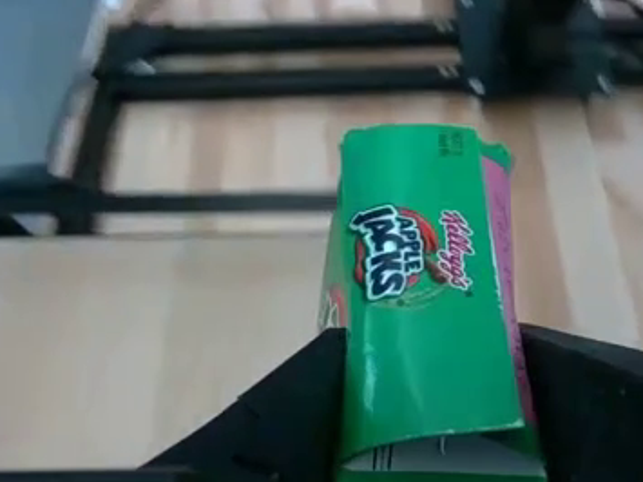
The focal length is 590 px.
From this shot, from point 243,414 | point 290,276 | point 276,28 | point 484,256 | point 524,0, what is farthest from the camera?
point 276,28

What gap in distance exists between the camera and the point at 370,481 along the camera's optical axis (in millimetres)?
79

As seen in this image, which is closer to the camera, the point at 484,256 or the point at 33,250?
the point at 484,256

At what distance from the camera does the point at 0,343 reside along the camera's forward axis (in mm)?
269

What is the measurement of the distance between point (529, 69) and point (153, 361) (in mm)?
385

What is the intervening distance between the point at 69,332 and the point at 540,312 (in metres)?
0.301

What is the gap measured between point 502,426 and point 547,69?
0.467m

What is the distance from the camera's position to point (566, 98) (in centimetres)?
49.7

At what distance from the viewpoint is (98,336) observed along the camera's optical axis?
0.269 metres

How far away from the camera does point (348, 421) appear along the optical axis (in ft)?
0.265

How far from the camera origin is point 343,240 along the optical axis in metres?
0.100

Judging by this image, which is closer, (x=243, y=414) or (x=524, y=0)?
(x=243, y=414)

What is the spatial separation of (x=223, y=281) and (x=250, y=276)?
13mm

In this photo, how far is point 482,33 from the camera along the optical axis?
50.4cm

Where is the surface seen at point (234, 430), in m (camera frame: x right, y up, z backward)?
(-0.010, -0.021, -0.067)

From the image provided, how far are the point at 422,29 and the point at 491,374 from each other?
1.626ft

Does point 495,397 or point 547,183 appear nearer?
point 495,397

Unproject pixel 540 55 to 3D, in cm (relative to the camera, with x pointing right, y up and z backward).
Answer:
(18.0, 15.2, -46.9)

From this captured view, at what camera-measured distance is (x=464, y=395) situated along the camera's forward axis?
3.06 inches

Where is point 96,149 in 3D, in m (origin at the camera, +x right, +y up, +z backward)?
(-0.180, 0.073, -0.489)

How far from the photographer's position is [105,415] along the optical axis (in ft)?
0.818

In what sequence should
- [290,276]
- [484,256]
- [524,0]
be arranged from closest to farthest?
[484,256], [290,276], [524,0]

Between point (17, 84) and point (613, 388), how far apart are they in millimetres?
1906
